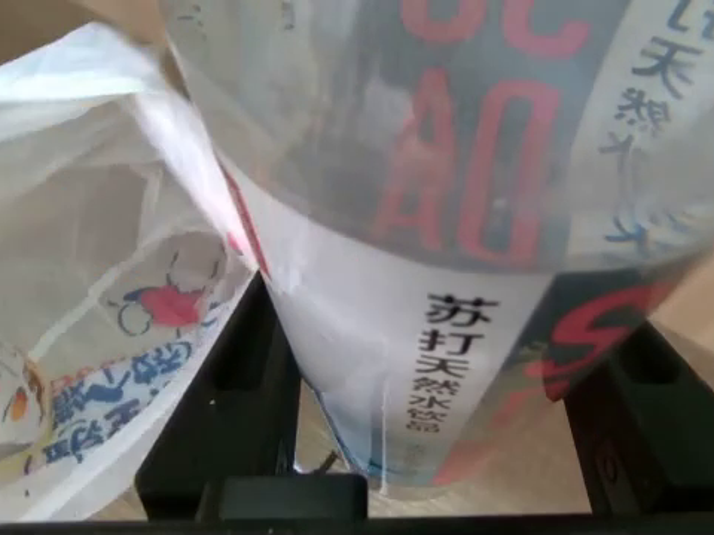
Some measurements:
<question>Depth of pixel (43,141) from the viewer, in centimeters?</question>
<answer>35.2cm.</answer>
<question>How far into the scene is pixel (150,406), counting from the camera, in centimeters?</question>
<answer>26.1cm.</answer>
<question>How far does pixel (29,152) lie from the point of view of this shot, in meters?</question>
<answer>0.350m.</answer>
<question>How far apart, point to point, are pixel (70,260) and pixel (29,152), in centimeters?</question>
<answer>8.2cm.</answer>
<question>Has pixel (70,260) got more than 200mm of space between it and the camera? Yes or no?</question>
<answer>Yes.</answer>
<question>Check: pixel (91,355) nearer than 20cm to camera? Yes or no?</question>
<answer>No.</answer>
